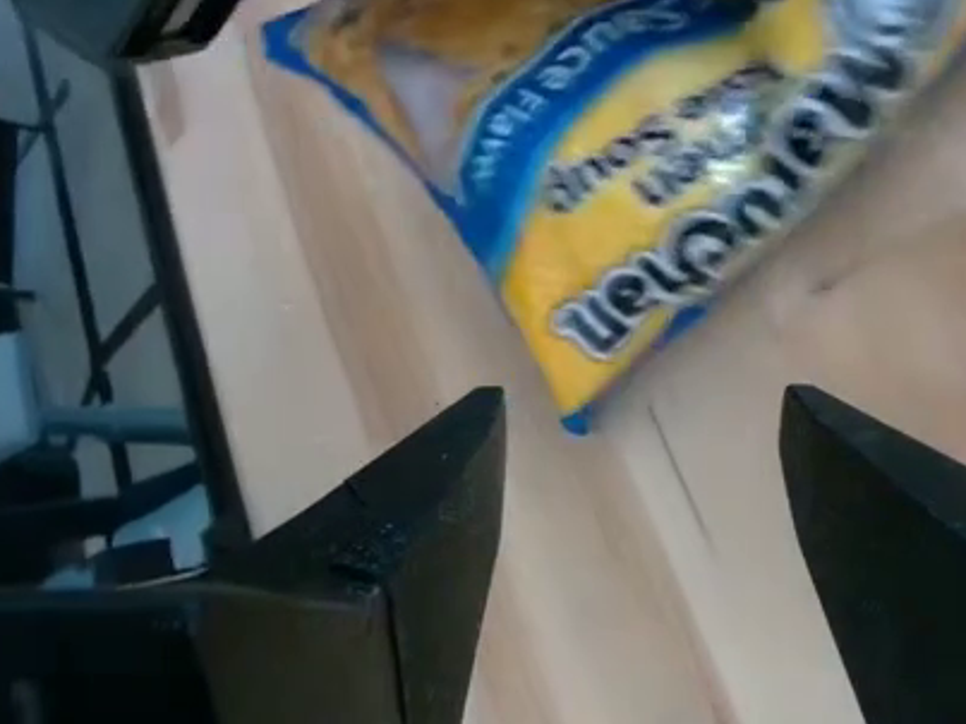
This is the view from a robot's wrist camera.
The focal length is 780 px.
Question: If the gripper moves 80 millimetres in the direction it points, is it still short of the packet @ [691, 181], or not? Format: JSON
Answer: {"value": false}

Question: wrist view, how much up or down to line the jaws with the packet @ [691, 181] (millimetres)? Format: JSON Count up as positive.
Answer: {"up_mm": 26}

